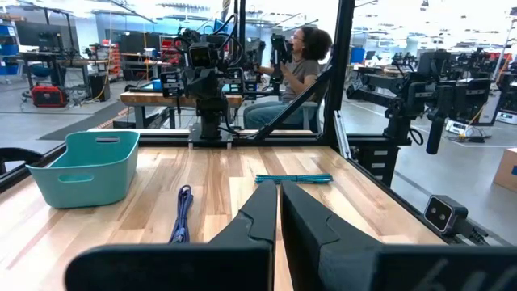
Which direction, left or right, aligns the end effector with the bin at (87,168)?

Pretty sure it's left.

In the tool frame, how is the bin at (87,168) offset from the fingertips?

Go 0.279 m left, 0.112 m down and 0.270 m forward.

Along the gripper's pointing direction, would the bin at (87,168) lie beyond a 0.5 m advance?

no

